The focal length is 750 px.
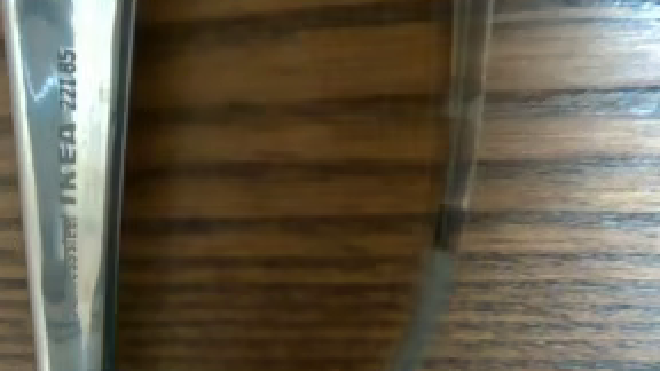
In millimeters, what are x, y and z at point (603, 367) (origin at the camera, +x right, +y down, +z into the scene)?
(31, 21, 83)

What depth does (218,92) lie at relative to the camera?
0.273 ft

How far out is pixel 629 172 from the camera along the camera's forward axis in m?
0.078

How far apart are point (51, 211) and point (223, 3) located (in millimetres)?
32

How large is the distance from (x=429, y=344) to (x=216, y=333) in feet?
0.085

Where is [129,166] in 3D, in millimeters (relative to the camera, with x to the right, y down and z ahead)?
(-23, -2, 87)

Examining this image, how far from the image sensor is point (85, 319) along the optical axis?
0.091m

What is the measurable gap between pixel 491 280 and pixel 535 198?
0.034 ft

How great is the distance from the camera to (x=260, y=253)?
0.285 feet

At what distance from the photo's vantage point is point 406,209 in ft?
0.272

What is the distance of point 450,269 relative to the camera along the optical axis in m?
0.084

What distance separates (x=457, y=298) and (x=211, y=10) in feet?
0.136

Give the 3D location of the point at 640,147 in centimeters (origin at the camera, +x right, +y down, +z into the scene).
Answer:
(3.1, -0.4, 7.7)

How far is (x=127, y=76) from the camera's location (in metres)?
0.083

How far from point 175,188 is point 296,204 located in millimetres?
14

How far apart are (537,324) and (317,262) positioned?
0.026m

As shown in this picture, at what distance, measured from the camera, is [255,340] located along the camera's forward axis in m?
0.090

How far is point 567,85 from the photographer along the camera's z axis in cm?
7.7
